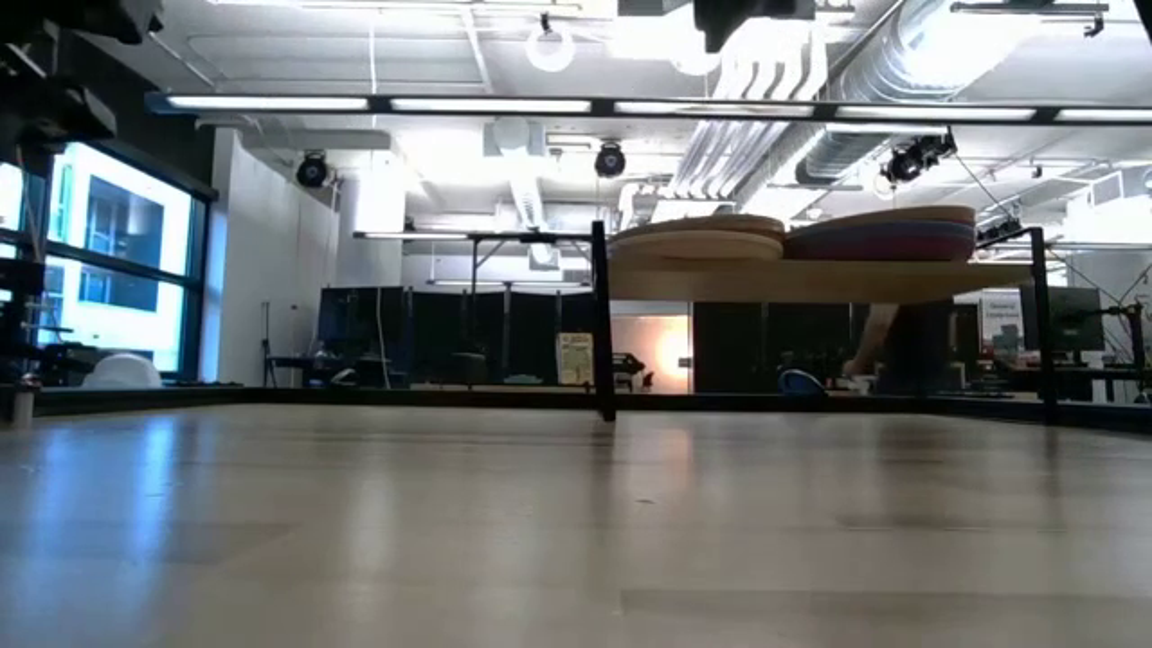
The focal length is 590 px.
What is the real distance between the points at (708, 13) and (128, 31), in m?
0.313
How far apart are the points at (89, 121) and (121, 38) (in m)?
0.081
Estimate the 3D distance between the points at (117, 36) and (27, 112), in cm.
5.7
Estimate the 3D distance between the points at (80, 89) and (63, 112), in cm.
3.7
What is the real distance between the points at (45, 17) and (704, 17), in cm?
35.2
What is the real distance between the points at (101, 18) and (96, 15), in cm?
0.2
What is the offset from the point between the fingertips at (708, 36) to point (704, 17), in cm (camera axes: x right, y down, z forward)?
-0.5, -0.6, -1.1
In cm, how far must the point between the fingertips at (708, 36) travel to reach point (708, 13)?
1.5
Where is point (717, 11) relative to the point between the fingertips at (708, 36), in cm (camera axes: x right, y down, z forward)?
0.2, -0.7, -1.5
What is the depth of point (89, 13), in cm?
28.6
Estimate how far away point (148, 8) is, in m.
0.300
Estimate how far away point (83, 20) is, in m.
0.292
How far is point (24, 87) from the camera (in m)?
0.281
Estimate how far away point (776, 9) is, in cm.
44.0
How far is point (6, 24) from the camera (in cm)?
28.4
